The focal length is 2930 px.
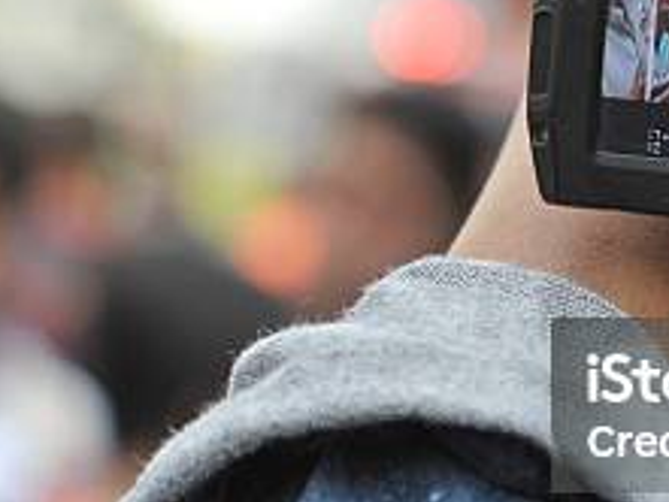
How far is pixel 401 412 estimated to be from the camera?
1.20m

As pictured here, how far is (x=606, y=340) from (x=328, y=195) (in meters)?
3.01

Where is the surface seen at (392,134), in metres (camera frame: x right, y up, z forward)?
(0.08, 0.17, 4.30)

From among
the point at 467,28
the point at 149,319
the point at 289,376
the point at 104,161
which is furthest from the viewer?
the point at 467,28

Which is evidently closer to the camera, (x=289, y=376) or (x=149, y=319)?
(x=289, y=376)

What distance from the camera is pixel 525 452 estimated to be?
3.99ft

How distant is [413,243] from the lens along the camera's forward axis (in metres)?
4.17

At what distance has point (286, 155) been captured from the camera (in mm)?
24594

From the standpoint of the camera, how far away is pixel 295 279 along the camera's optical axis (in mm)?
6051

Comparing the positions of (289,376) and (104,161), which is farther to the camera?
(104,161)

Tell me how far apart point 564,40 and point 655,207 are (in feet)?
0.27

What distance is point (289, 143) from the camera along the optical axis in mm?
24858

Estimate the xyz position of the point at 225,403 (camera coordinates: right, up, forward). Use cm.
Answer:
(-5, -7, 126)

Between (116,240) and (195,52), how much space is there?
2636 centimetres

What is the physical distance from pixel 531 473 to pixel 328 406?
0.29ft

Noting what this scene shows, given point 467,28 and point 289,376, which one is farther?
point 467,28

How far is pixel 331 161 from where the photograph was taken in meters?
4.38

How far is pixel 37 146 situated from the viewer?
654 cm

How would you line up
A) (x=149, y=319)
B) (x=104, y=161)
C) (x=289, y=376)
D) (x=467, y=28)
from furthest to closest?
(x=467, y=28), (x=104, y=161), (x=149, y=319), (x=289, y=376)

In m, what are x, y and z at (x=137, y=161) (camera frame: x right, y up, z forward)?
(-0.91, 0.41, 13.52)

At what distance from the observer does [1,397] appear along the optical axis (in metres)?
4.51

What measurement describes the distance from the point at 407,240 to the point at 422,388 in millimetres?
2976

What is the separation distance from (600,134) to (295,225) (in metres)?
5.31
